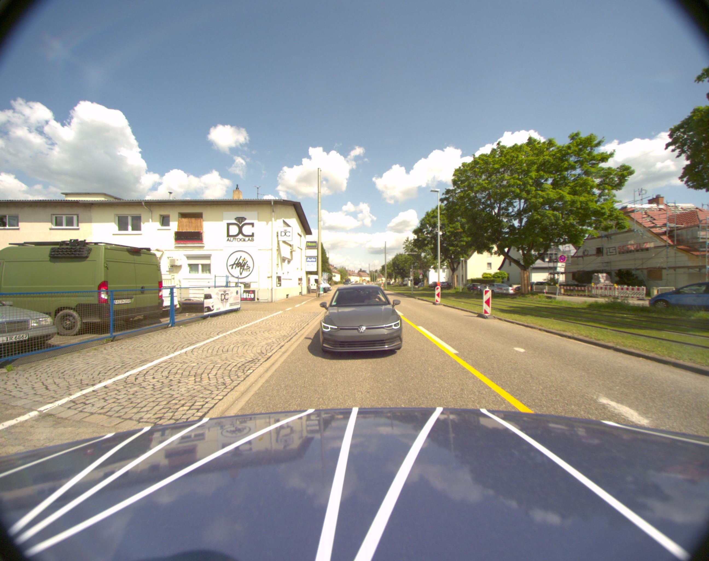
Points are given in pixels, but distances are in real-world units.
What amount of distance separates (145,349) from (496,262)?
6649cm

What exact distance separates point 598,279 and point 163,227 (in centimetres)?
4006

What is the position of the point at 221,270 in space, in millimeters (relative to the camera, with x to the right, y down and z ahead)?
(-9671, -903, 17940)

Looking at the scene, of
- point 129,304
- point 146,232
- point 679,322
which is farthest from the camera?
point 146,232

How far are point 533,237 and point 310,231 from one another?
21.1 meters

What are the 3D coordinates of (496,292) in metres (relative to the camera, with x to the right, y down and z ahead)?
(15.51, 1.06, 27.46)

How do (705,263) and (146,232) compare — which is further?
(705,263)

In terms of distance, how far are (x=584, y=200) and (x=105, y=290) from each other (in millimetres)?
27023

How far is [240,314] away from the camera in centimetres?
1229

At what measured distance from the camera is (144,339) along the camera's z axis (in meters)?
7.06

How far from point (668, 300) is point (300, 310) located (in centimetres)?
1880

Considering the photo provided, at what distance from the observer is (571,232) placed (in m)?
22.3

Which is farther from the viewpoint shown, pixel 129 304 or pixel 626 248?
pixel 626 248

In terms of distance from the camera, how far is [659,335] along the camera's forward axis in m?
7.59

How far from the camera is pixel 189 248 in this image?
58.7 feet

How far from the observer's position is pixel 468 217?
76.9ft

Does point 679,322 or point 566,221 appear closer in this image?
point 679,322

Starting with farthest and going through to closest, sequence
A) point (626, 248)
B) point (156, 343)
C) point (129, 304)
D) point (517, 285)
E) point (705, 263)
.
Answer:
point (517, 285)
point (626, 248)
point (705, 263)
point (129, 304)
point (156, 343)

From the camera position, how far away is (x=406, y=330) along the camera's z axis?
816 centimetres

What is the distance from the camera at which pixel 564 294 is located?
27597 millimetres

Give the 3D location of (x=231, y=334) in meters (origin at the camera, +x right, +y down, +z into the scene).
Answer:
(-3.85, 1.59, 7.72)

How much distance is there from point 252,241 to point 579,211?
78.8 ft

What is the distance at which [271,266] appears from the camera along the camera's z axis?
704 inches
